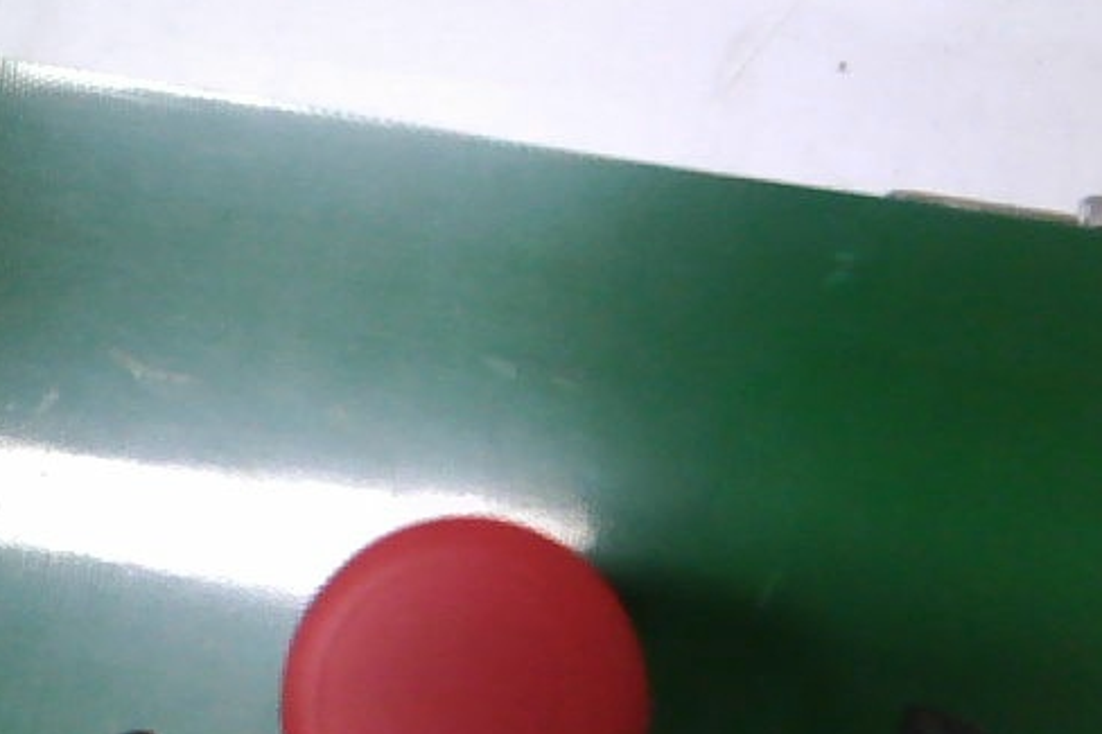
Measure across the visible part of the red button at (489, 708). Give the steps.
Actual size ≈ 4.1 cm
Edge pixels: (283, 708), (646, 708)
Size in the image = 646 - 283 = 363 px
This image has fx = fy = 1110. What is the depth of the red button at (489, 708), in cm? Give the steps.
Distance = focal length × actual size / size in the image = 1110 × 4.1 / 363 = 12.5 cm
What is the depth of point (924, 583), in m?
0.186
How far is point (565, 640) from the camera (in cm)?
12.2
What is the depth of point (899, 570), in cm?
18.6
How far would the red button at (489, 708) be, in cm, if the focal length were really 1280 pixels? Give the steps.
Distance = focal length × actual size / size in the image = 1280 × 4.1 / 363 = 14.5 cm
